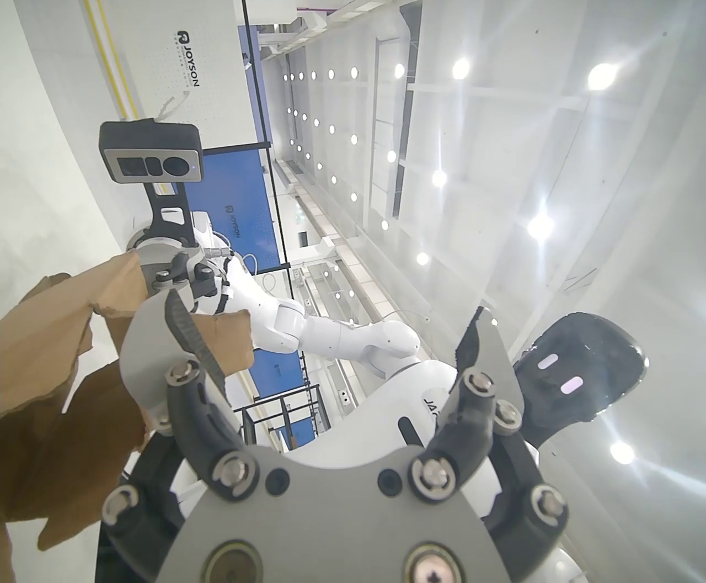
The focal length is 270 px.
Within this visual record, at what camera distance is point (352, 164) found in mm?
6520

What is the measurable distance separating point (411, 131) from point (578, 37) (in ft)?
8.711

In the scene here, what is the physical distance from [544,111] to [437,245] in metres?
2.483

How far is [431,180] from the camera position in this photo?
4.771 meters

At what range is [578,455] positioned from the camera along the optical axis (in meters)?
3.378

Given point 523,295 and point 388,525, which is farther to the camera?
point 523,295

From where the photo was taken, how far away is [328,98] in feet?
21.227

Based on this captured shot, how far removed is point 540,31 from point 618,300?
11.122 ft

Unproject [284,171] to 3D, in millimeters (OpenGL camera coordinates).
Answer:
(-1580, 3740, -7853)

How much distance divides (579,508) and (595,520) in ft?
0.831

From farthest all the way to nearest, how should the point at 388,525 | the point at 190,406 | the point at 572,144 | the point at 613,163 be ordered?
the point at 572,144 > the point at 613,163 > the point at 190,406 > the point at 388,525

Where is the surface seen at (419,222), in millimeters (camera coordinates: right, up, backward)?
(1656, 1489, -5303)

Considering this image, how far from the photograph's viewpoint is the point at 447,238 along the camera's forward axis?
15.918ft

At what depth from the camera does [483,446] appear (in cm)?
6.4

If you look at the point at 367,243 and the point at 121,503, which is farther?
the point at 367,243

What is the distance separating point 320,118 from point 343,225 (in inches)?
113.43

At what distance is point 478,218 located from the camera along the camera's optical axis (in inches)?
166.55

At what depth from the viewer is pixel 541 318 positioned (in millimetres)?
3941

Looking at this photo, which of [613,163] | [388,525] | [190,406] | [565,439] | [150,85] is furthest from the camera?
[565,439]

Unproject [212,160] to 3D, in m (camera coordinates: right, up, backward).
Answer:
(-1.244, 1.351, -2.574)

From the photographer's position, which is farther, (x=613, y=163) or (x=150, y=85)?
(x=613, y=163)

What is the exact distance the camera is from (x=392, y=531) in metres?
0.049

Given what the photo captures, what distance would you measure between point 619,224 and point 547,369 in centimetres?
394.4
